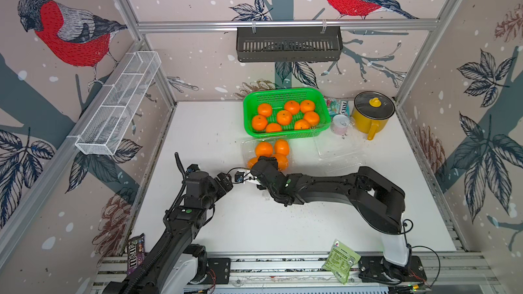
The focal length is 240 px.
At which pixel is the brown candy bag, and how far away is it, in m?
(136, 245), 0.787 m
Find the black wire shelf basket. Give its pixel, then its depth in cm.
(257, 44), 107.8 cm
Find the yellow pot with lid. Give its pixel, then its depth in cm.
(372, 110), 102.6 cm
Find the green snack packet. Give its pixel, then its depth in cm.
(337, 106), 116.0 cm
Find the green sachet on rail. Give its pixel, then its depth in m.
(338, 262), 0.754 m
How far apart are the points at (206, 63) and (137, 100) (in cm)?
39.5
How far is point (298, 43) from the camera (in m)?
1.077
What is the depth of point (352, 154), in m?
0.989
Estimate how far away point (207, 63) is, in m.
1.117
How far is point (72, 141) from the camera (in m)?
0.634
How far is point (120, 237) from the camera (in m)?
0.862
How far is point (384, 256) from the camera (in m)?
0.641
